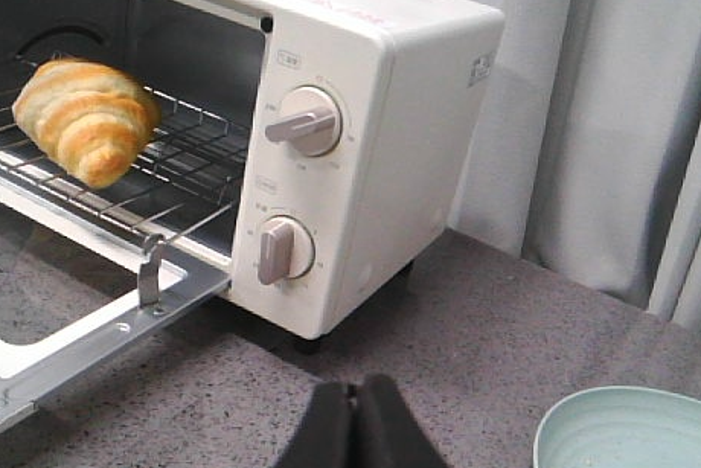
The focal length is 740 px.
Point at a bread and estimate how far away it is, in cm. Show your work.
Position in the image: (87, 113)
Edges: (34, 75), (137, 153)
Size in the image = sqrt((137 - 34)^2 + (153 - 75)^2) = 129 px
True size: about 8.1 cm
Distance = focal length * true size / size in the image = 740 * 8.1 / 129 = 46.5 cm
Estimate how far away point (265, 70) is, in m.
0.391
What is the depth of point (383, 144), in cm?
39.9
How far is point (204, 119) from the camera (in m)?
0.628
